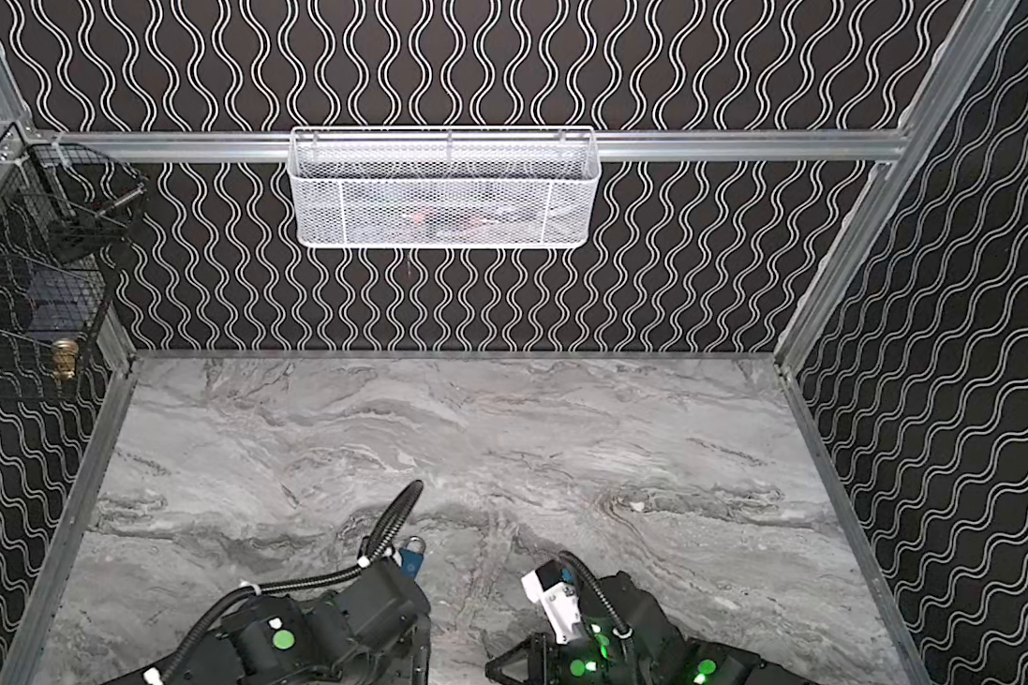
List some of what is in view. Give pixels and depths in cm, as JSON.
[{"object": "brass padlock in basket", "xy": [65, 349], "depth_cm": 82.3}, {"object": "aluminium back horizontal rail", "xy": [881, 142], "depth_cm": 93.6}]
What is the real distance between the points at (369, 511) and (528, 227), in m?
0.454
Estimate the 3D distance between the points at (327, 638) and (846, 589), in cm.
75.9
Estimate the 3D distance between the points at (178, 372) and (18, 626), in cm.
46.2
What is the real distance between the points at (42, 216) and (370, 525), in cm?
62.5
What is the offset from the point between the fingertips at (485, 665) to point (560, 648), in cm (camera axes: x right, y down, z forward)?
7.0, -4.1, -7.0
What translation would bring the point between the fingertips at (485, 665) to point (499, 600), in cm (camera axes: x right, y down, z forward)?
3.3, -3.7, 15.1
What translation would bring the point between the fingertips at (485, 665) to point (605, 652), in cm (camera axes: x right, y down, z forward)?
10.2, -5.5, -12.6
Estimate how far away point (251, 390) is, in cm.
117.5
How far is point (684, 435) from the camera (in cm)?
112.4
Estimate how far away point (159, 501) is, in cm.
104.0
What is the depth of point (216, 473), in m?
1.076
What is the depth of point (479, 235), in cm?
91.8
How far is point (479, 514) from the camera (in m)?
1.025
